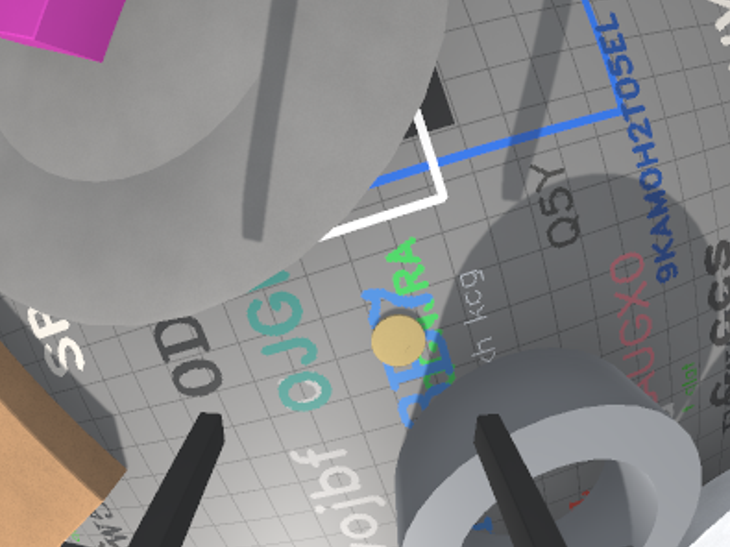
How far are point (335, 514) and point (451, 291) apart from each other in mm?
110

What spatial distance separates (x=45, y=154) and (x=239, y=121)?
0.084m

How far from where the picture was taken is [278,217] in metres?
0.149

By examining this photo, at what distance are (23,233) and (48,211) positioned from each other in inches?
0.61

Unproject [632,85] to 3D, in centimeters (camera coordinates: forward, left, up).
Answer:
(14.9, -10.1, 7.0)

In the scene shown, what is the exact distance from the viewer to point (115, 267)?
0.154 meters

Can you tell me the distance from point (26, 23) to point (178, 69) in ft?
0.187

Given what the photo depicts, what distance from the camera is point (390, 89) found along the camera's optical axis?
13.9 centimetres

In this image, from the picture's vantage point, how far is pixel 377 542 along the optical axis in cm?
19.2

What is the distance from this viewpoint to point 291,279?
0.166 m

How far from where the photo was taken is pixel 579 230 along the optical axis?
0.529 ft

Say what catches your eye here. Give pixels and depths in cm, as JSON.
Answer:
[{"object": "coin", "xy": [398, 340], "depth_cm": 16.9}, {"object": "plate", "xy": [176, 111], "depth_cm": 15.0}]

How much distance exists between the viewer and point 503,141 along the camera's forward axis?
155mm

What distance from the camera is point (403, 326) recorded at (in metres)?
0.168

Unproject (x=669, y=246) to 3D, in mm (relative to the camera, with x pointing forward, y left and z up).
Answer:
(162, -121, 10)
